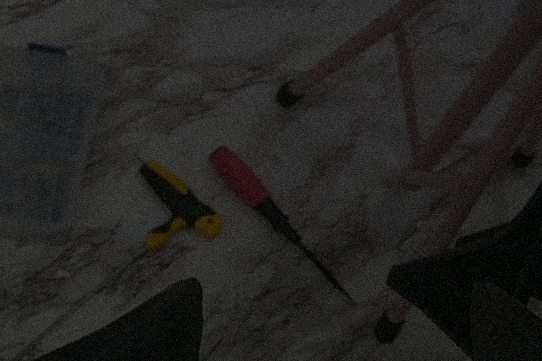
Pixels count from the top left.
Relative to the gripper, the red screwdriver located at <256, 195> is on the left.
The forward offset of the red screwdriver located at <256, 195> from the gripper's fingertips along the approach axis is 240mm.
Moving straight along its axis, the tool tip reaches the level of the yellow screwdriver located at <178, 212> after 217mm.
